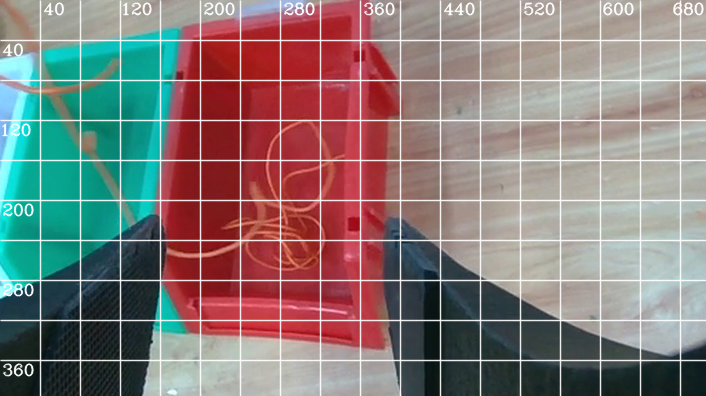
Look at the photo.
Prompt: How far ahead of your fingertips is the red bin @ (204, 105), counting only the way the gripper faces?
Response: 0.178 m

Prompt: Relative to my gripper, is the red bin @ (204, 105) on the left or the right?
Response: left

